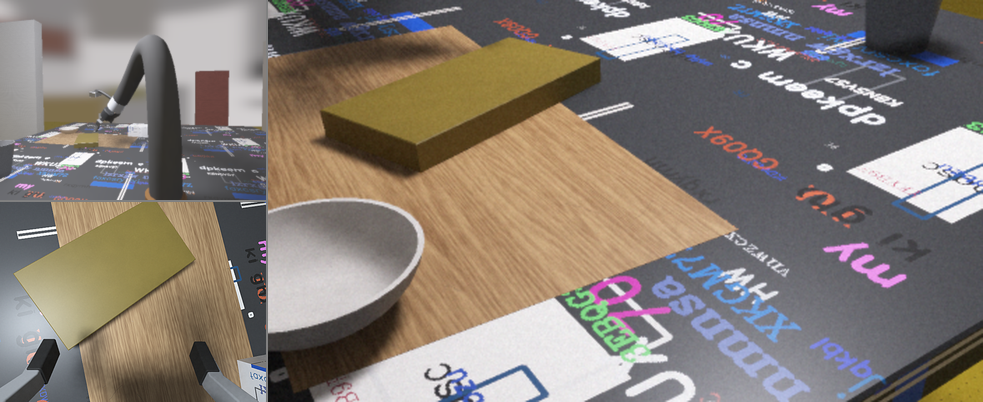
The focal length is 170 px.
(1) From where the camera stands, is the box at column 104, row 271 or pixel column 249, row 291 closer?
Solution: box at column 104, row 271
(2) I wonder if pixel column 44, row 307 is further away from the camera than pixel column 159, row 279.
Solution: no
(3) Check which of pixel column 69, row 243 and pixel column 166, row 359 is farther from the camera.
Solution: pixel column 166, row 359
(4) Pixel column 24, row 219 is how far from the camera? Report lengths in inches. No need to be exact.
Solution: 8
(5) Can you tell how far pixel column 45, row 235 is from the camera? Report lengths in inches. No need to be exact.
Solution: 9
